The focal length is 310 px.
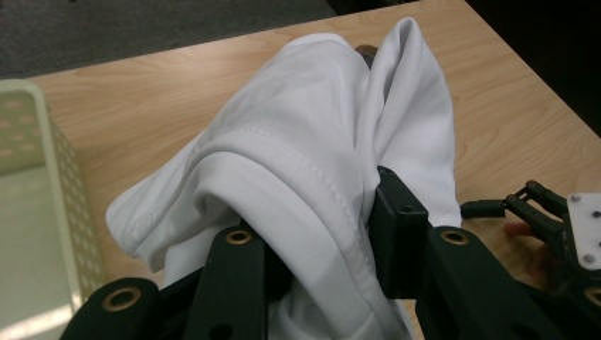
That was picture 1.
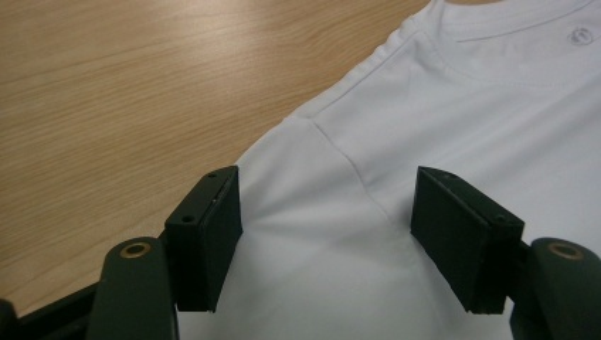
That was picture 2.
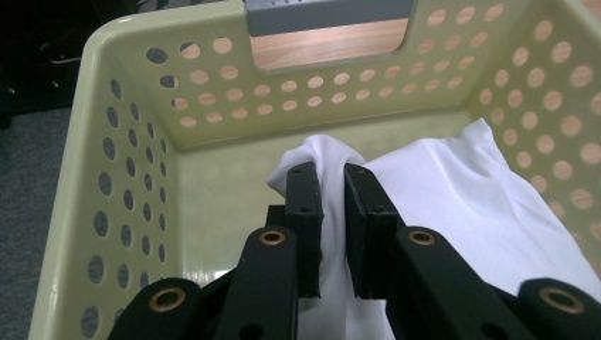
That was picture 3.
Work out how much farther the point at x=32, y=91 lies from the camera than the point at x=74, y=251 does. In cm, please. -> 97.5 cm.
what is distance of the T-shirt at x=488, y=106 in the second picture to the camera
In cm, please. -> 13.4 cm.
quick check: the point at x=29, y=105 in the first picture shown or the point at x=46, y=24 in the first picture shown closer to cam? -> The point at x=29, y=105 in the first picture shown.
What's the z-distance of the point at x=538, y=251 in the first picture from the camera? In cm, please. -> 31.7 cm.
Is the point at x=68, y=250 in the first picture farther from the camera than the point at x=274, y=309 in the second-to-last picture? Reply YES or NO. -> YES.
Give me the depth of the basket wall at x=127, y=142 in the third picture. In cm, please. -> 13.1 cm.
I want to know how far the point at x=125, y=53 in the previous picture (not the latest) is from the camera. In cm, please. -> 14.7 cm.
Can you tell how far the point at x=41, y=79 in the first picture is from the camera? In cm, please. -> 31.1 cm.
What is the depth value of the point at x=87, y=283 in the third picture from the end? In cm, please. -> 18.3 cm.
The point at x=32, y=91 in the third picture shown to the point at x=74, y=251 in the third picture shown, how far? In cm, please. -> 134.1 cm.
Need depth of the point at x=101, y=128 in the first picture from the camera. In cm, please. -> 29.9 cm.
